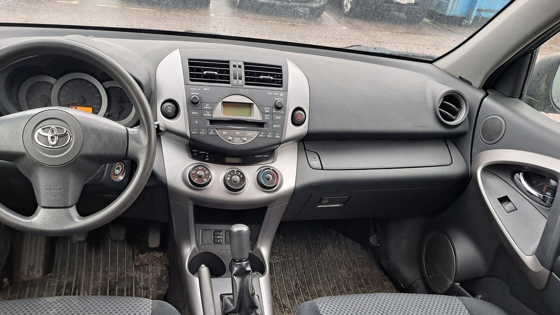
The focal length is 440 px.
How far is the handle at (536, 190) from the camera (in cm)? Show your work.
Edges: (514, 176), (555, 194)
Real span ≈ 10.5 cm
Span in pixels = sqrt((555 - 514)^2 + (194 - 176)^2) = 45 px
Depth = focal length * real span / span in pixels = 440 * 10.5 / 45 = 102.7 cm
